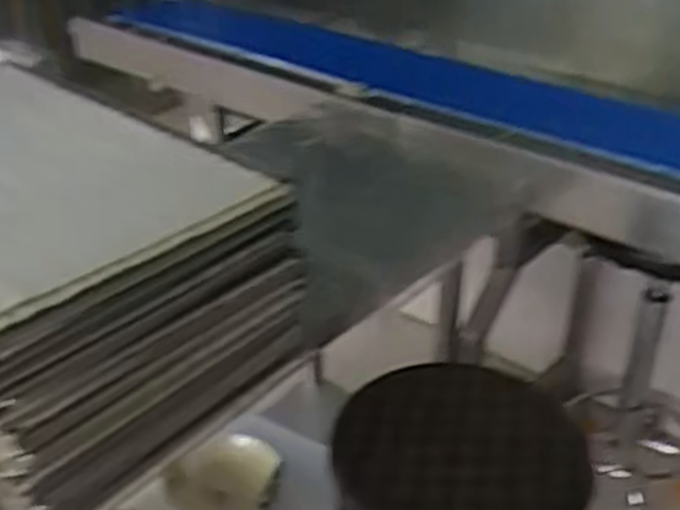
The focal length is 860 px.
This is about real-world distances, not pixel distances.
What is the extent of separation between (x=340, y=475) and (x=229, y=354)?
265 mm

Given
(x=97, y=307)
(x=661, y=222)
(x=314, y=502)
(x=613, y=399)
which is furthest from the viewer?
(x=613, y=399)

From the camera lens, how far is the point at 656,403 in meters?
1.755

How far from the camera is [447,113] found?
1293mm

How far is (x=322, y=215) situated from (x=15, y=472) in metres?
0.524

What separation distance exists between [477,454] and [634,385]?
2.767 ft

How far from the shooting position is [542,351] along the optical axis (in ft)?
6.823

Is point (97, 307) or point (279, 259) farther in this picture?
point (279, 259)

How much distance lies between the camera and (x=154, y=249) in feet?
2.529

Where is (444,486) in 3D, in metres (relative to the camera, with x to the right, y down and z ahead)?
(0.121, 0.270, 1.010)

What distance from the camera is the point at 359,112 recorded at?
1396mm

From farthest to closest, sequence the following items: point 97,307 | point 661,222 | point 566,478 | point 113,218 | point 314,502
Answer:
point 314,502, point 661,222, point 566,478, point 113,218, point 97,307

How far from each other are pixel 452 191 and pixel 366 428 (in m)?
0.459

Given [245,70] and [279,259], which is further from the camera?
[245,70]

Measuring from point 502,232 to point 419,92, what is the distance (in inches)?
10.46

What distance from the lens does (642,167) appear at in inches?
49.01

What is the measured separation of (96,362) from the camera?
29.95 inches

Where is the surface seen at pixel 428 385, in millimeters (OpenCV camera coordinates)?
(113, 168, 1113)

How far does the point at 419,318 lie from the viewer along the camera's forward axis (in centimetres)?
189.9

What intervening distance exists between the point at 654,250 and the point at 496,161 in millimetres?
275

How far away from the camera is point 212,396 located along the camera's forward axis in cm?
88.3

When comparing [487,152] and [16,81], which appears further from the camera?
[487,152]

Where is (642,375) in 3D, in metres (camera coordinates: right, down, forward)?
(0.584, 0.235, 1.719)
